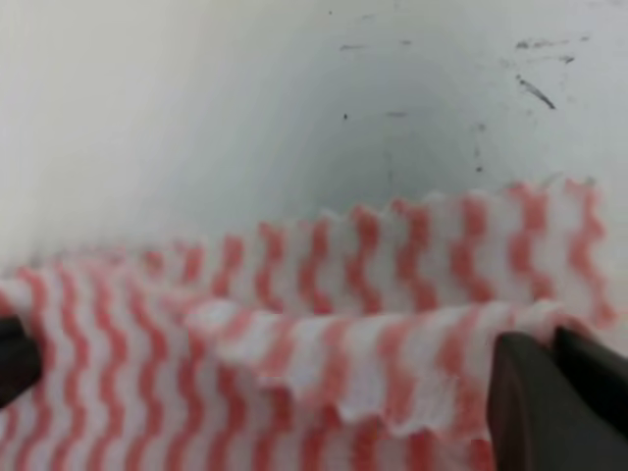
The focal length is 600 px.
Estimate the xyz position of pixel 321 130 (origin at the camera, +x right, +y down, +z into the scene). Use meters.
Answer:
(0.006, -0.039, 0.190)

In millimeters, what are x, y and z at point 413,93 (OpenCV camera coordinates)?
(33, -48, 181)

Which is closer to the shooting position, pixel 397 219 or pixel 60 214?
pixel 397 219

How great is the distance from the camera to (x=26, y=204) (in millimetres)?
228

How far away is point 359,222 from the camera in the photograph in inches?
6.26

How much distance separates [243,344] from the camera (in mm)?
158

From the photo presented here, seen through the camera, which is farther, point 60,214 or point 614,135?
point 60,214

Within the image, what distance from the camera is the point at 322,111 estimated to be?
191 millimetres

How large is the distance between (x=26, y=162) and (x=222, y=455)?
0.475 feet

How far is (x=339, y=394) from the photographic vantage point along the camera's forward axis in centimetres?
14.3

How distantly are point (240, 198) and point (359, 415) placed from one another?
8.4cm

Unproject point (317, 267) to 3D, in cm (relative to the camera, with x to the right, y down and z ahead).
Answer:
(0.4, 0.4, 16.1)

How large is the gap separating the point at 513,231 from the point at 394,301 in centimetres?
3.3

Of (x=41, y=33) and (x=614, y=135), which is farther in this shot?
(x=41, y=33)

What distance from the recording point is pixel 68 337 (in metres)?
0.182

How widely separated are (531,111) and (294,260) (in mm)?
77

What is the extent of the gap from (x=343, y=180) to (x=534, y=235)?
0.062 m

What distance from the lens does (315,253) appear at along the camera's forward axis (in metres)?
0.162

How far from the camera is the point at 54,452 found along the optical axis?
0.176 meters

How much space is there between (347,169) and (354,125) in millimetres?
14

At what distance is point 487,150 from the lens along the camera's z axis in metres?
0.168
